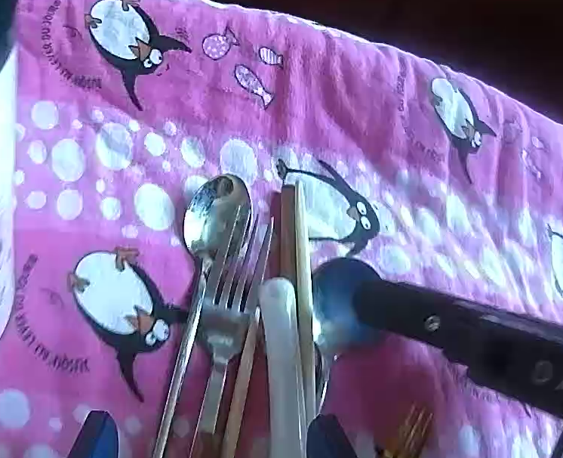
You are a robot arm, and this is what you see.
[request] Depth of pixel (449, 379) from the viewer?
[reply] 203 millimeters
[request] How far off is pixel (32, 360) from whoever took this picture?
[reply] 147 millimeters
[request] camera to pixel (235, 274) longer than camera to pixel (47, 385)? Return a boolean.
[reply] true
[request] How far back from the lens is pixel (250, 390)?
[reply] 168 millimeters
